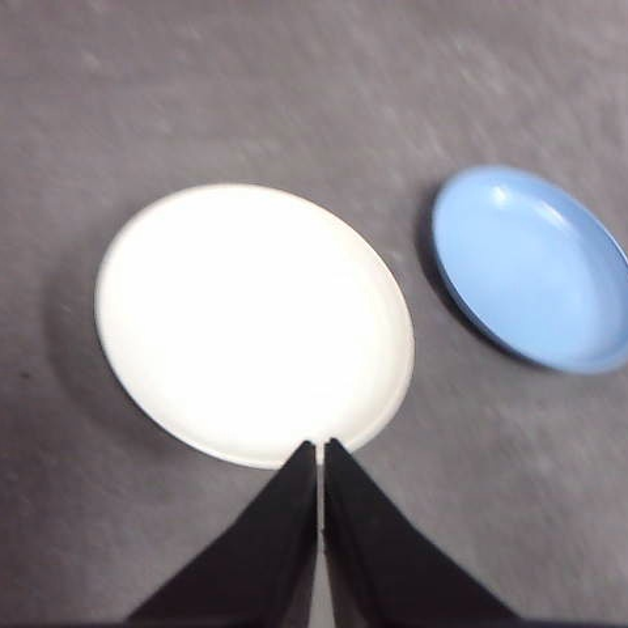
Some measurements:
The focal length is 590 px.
How far would the fingers have to move in a straight line to touch the white plate at x=254, y=326? Answer in cm. -> 27.5 cm.
I need to center on the blue plate at x=534, y=268. Shift left or right? -> Right.
how far till the fingertips are even with the blue plate at x=534, y=268
Answer in cm. -> 39.4 cm.
